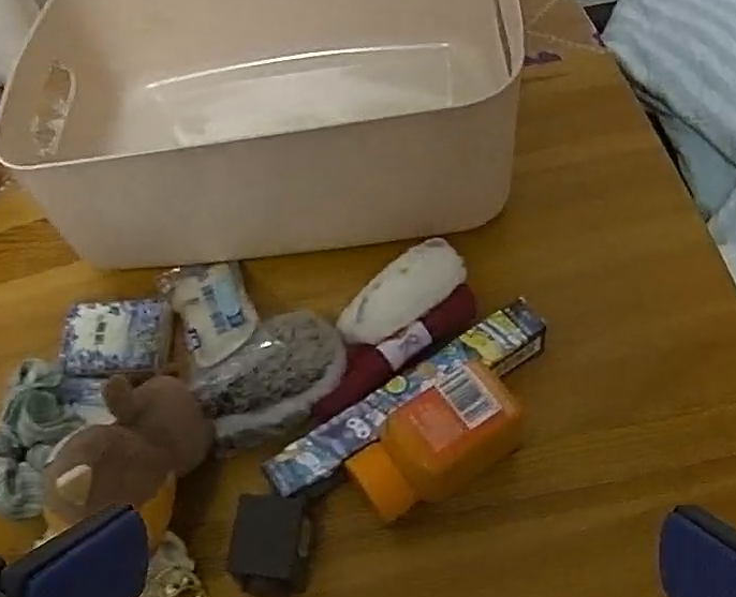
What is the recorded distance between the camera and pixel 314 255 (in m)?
0.47

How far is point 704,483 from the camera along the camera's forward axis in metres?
0.36

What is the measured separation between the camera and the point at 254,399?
415 millimetres

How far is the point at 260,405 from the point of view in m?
0.42

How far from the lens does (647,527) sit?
0.36 m

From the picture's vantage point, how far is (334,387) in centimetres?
41.2

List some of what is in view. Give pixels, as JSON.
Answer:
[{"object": "brown acorn plush", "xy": [134, 445]}, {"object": "empty beige bin", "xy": [290, 177]}, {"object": "orange bottle", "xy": [440, 434]}, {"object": "black block", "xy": [274, 541]}]
